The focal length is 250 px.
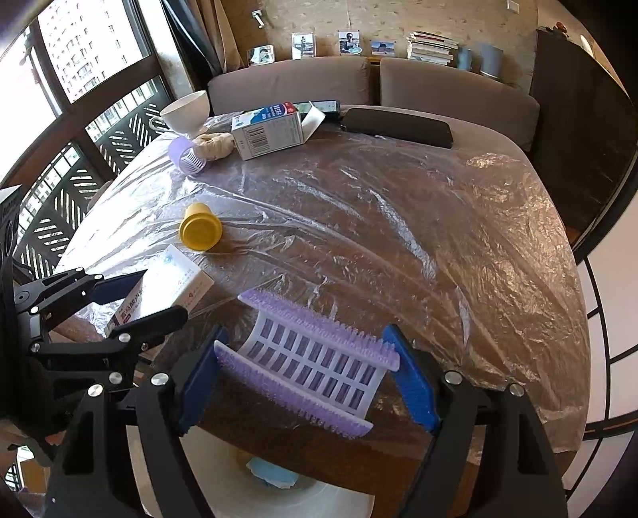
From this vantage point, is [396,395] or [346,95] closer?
[396,395]

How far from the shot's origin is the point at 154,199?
0.837 ft

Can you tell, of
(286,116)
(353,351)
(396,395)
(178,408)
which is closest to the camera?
(178,408)

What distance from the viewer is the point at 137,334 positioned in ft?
0.346

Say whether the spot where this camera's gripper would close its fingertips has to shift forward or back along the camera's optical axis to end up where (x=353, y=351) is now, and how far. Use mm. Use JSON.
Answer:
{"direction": "back", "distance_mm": 35}

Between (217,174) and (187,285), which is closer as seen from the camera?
(187,285)

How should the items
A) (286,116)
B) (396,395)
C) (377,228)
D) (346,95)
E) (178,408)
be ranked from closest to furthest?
(178,408), (396,395), (377,228), (286,116), (346,95)

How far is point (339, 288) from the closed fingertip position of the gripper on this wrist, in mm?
40

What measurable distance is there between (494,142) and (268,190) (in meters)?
0.310

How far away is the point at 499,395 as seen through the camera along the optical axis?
2.49 inches

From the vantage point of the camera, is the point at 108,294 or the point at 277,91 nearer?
the point at 108,294

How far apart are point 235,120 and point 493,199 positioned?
0.946 ft

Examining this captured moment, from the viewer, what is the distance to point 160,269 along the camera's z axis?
0.480 ft

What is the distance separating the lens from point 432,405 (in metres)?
0.064

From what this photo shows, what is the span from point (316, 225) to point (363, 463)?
16.4 cm

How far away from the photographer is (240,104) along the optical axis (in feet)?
3.710

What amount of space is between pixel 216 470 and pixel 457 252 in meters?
0.431

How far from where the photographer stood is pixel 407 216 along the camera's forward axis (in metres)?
0.178

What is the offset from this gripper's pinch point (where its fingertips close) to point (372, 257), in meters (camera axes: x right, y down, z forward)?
(0.042, -0.044, 0.034)

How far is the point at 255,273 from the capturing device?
0.561 feet

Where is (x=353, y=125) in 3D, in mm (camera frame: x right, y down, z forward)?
(52, -171, 256)

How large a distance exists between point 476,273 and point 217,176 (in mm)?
266

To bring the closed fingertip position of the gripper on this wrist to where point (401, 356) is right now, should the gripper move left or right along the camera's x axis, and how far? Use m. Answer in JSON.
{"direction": "right", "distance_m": 0.037}

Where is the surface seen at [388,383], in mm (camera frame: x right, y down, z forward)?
(44, 63, 120)

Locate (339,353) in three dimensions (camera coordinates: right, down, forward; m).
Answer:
(0.012, 0.035, 0.097)

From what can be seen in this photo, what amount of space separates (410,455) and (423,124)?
33.2 centimetres

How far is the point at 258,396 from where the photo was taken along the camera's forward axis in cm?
12.7
